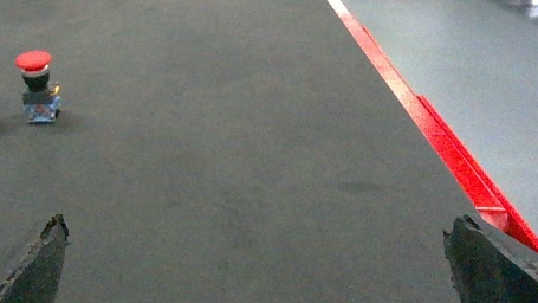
the red edge strip seen at 494,207 left/right of gripper: Right
